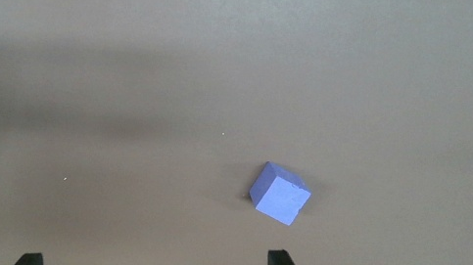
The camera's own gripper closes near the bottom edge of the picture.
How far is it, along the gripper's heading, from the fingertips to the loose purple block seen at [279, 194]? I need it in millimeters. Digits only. 363
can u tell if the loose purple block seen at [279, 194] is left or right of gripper right
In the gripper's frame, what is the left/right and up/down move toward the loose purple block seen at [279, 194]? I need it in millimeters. 152 right; 91 down
